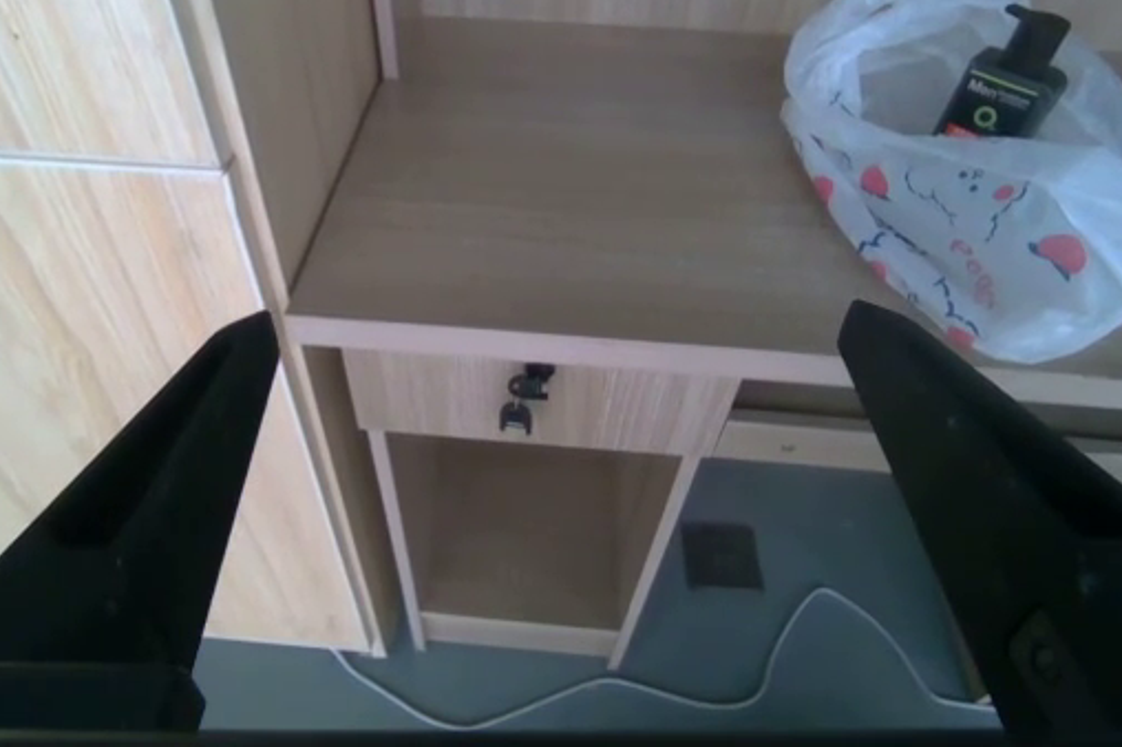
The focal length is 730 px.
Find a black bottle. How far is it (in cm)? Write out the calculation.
Position in the image: (1010, 87)
Opposite edges: (972, 60), (1051, 103)
Apparent span = √((1051 − 972)² + (103 − 60)²) = 90 px
True span ≈ 5.9 cm
Depth = focal length × true span ÷ apparent span = 730 × 5.9 ÷ 90 = 47.9 cm
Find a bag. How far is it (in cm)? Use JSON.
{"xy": [1025, 235], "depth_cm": 41.4}
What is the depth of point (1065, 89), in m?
0.517
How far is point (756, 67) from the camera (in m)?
0.679
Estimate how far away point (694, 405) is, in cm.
52.1
